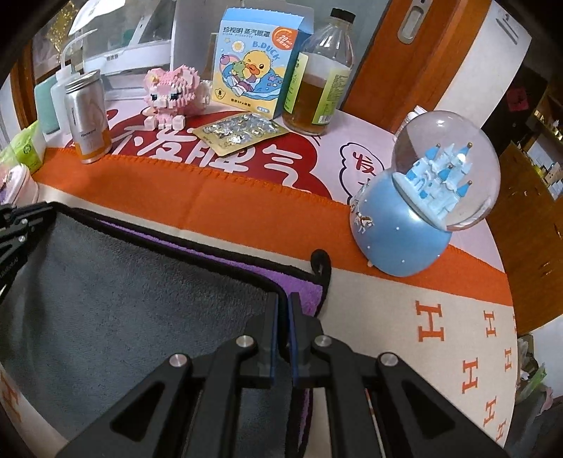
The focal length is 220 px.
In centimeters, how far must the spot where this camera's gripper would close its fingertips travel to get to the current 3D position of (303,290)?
2.1

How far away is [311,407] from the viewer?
11.3 centimetres

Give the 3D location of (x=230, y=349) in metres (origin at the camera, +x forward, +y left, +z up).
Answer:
(0.071, 0.019, -0.040)

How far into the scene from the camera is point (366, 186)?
7.02 inches

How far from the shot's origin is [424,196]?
0.138 m

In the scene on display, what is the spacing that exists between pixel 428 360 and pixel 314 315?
0.136m

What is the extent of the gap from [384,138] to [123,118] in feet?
1.587

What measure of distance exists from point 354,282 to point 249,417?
0.136m

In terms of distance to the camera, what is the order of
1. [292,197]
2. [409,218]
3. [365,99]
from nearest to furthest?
[409,218]
[292,197]
[365,99]

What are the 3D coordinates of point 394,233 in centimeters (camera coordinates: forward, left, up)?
(15.2, -8.8, 0.7)

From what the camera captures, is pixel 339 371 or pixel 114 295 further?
pixel 114 295

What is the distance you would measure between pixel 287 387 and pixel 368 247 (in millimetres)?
129

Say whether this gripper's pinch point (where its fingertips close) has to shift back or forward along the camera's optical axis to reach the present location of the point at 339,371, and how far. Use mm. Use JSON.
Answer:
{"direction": "back", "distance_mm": 69}

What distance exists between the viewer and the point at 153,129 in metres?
0.222

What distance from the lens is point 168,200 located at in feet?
0.574

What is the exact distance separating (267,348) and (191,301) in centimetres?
7.4

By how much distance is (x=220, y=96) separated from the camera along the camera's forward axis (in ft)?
0.918

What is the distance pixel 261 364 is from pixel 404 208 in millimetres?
143

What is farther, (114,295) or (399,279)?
(399,279)

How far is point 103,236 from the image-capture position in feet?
0.428

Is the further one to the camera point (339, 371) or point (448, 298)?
point (448, 298)

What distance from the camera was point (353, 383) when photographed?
5.4 centimetres

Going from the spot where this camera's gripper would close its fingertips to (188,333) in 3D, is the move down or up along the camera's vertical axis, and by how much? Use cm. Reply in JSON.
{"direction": "down", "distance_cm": 2.1}

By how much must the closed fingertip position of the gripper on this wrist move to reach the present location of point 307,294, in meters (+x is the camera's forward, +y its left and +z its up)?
(0.016, -0.016, 0.001)

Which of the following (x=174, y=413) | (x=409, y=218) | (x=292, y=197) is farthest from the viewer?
(x=292, y=197)

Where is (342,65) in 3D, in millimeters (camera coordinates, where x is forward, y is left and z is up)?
(193, -76, 220)

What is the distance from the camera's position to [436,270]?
0.699 feet
